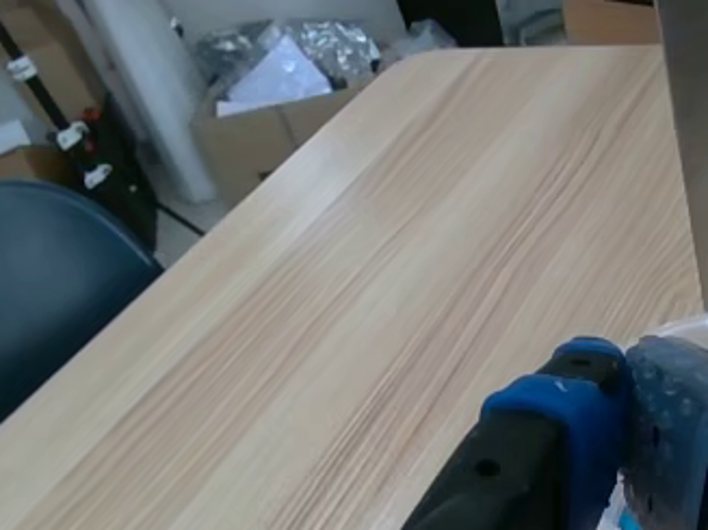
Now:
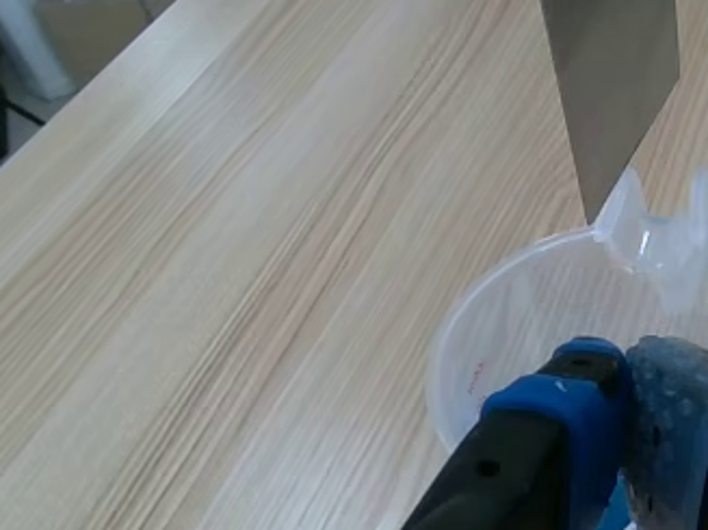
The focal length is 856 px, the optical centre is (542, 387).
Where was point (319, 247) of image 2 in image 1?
[452, 334]
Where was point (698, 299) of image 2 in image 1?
out of view
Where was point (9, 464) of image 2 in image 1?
[179, 512]
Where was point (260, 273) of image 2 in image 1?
[400, 355]
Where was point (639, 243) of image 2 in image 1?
out of view
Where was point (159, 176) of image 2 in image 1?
[312, 269]
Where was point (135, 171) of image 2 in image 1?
[292, 265]
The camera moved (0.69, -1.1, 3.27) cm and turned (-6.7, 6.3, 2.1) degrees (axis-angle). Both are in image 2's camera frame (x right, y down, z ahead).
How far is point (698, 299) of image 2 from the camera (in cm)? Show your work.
In image 1: out of view, so can't triangulate
Depth by eye ≈ 22.6 cm
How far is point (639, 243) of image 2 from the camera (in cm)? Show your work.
In image 1: out of view, so can't triangulate
Depth by eye ≈ 23.6 cm
